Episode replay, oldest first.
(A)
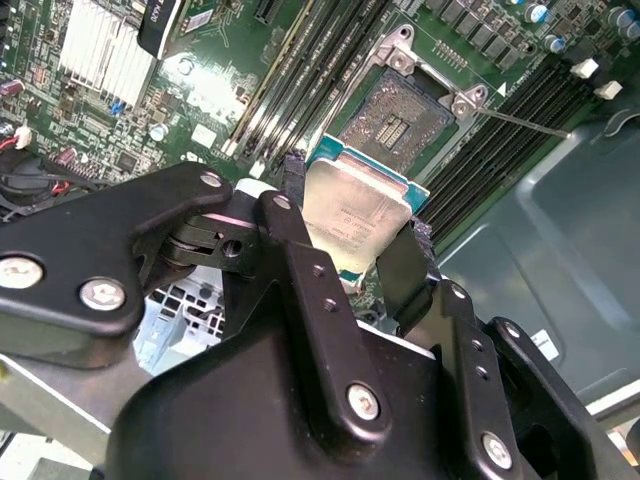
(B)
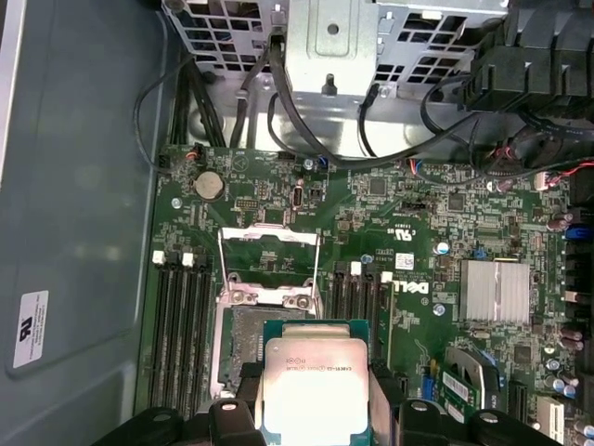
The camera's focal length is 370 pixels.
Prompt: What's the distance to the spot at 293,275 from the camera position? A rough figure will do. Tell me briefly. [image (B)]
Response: Estimated at 27 cm.

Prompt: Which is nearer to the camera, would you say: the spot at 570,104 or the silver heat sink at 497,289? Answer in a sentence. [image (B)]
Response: It looks like the spot at 570,104 is nearer.

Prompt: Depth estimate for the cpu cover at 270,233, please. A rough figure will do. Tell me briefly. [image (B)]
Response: Maybe 27 cm.

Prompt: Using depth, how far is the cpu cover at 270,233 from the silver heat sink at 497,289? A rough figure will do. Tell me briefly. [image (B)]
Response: Best guess: 16 cm.

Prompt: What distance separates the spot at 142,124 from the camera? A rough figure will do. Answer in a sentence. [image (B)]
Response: It's 24 cm away.

